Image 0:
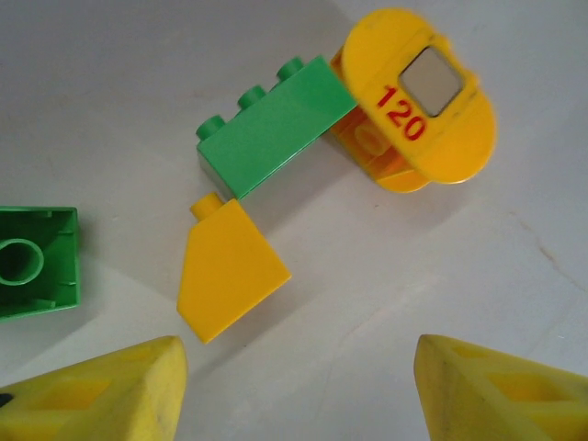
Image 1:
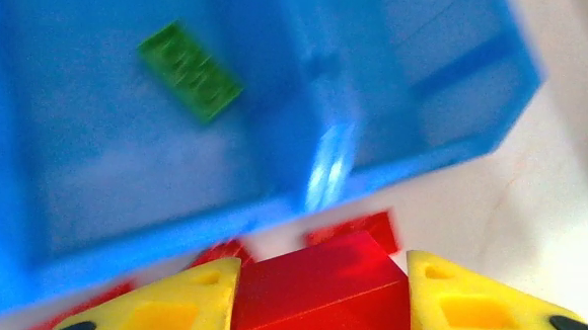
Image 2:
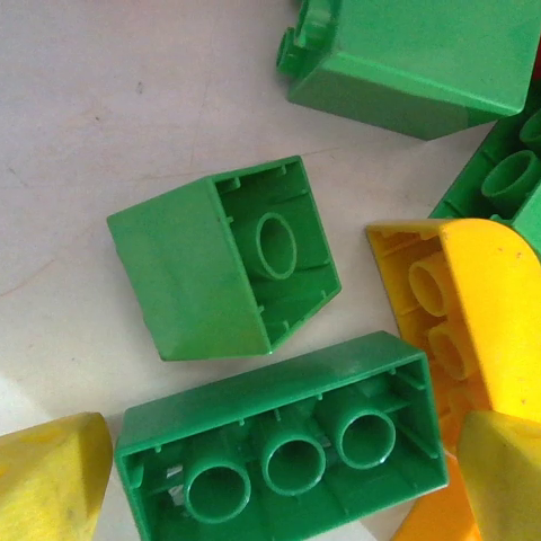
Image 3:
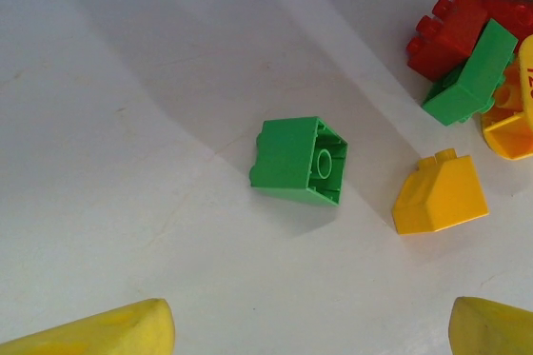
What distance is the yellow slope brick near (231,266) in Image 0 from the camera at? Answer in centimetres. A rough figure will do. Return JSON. {"estimate_cm": 10}
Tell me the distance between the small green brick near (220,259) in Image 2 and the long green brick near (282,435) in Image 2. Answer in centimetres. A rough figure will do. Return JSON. {"estimate_cm": 4}
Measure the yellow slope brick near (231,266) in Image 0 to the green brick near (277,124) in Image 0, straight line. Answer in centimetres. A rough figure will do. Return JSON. {"estimate_cm": 4}
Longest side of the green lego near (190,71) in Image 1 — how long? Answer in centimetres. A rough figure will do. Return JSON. {"estimate_cm": 6}
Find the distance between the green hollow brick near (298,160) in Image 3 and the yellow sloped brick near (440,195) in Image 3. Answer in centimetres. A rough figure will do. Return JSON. {"estimate_cm": 7}
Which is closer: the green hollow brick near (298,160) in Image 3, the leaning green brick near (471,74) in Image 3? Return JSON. {"estimate": "green hollow brick"}
